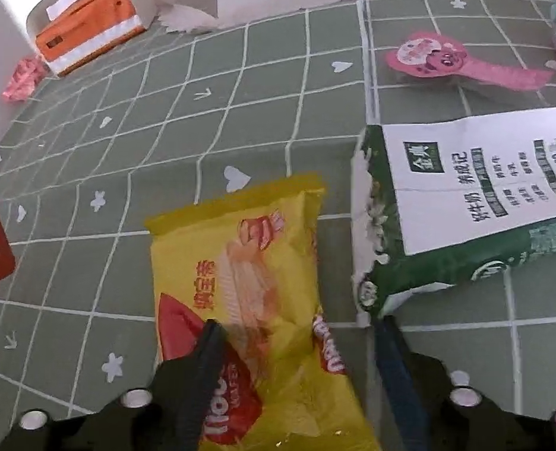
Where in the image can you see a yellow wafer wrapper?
(263, 313)

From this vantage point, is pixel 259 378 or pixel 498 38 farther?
pixel 498 38

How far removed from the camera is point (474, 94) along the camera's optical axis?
0.17 m

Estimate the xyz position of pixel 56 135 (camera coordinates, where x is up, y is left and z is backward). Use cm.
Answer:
(9.1, 22.1, -31.1)

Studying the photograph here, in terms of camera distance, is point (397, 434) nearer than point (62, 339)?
Yes

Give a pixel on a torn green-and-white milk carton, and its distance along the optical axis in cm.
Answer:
[506,206], 10.8 cm

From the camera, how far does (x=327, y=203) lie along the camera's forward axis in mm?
163

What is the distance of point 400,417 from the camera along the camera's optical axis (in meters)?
0.08

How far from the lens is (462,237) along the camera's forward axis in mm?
108

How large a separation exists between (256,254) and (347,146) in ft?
0.25

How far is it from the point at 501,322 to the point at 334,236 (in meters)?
0.08

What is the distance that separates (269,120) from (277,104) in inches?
0.59

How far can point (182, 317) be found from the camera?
130mm

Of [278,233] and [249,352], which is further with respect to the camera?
[278,233]

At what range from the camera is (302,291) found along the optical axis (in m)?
0.12

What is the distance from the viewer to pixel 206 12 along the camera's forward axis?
355 millimetres

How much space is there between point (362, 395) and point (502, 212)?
79 millimetres

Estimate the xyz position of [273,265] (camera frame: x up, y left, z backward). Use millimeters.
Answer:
(-15, 2, -133)

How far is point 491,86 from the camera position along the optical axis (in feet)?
0.57
